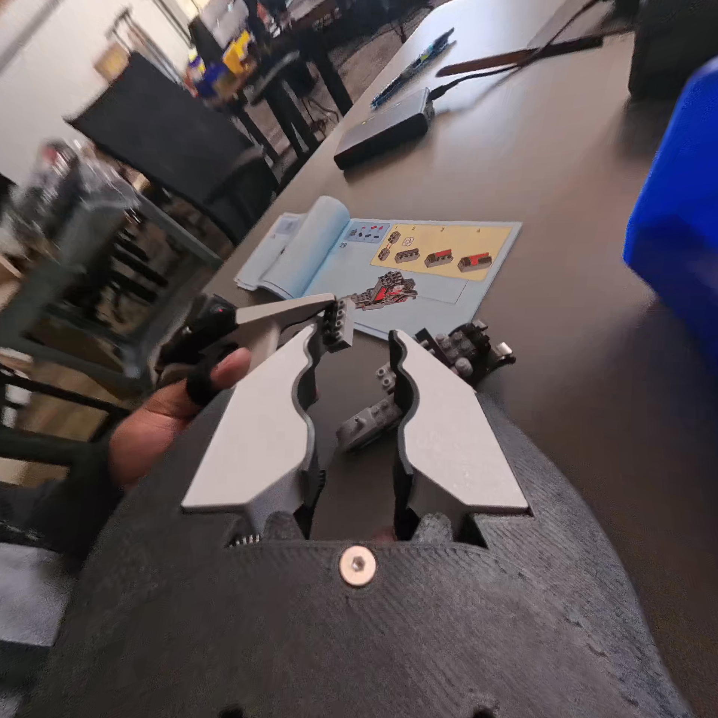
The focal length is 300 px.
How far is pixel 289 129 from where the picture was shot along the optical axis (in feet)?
3.889

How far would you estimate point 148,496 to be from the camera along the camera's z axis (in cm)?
6.4

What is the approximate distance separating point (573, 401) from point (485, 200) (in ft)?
0.619

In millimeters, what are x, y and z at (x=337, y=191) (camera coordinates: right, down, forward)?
(-29, -227, 408)

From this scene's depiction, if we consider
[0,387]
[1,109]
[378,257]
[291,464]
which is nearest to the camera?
[291,464]

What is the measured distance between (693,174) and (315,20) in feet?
4.848

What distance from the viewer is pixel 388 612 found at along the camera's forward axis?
1.79 inches

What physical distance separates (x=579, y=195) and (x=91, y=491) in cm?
39.5

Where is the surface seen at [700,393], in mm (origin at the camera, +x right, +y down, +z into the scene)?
(159, 16, 141)

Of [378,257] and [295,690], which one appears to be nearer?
[295,690]

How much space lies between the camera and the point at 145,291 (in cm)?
218.6

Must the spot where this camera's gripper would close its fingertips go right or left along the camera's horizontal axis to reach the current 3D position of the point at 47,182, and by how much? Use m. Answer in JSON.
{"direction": "left", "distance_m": 1.184}

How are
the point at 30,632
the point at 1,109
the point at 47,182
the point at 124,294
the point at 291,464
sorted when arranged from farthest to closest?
1. the point at 1,109
2. the point at 124,294
3. the point at 47,182
4. the point at 30,632
5. the point at 291,464

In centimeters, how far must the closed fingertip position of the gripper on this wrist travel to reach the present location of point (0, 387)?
218.9

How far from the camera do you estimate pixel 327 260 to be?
0.348 m

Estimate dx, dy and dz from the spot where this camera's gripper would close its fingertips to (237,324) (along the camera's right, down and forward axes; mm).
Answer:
(-75, -7, 38)

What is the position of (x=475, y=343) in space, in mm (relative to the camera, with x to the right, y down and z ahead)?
(68, -9, 176)

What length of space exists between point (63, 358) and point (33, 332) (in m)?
0.638

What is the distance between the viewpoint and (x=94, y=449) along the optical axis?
0.201m

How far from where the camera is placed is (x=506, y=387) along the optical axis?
0.187 metres

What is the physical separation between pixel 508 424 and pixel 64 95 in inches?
286.93

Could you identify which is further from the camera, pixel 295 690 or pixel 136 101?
pixel 136 101

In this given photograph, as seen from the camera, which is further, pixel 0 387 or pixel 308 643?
pixel 0 387

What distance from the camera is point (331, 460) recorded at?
232 mm

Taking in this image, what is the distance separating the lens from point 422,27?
0.494 metres

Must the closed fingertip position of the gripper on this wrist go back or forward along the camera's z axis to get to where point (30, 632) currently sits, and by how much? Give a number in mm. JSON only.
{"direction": "forward", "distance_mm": 29}

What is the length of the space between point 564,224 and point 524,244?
0.088 feet
